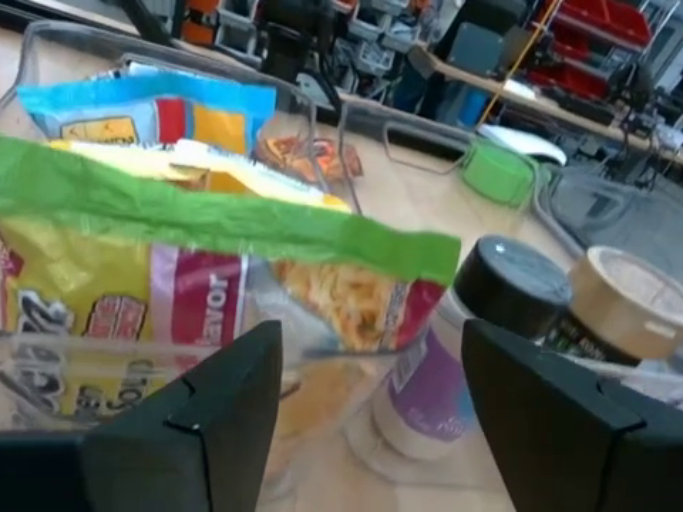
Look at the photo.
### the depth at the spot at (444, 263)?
134mm

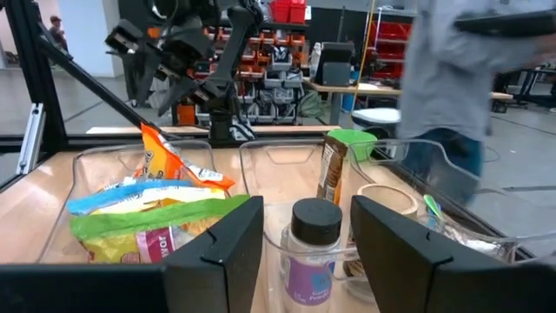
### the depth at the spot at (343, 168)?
393mm

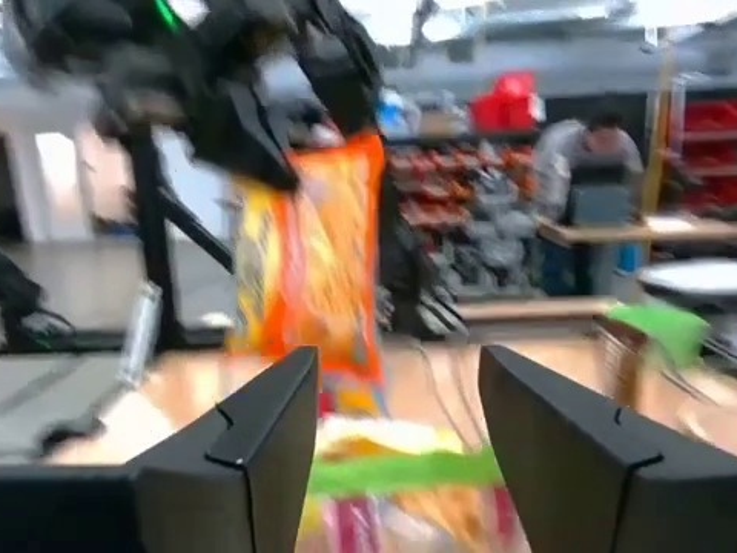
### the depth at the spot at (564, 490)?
73mm

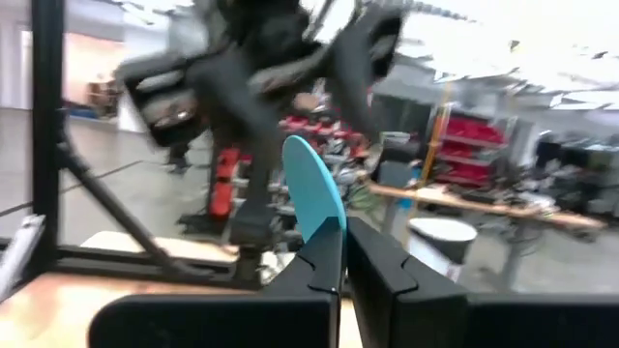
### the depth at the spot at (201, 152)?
2635mm

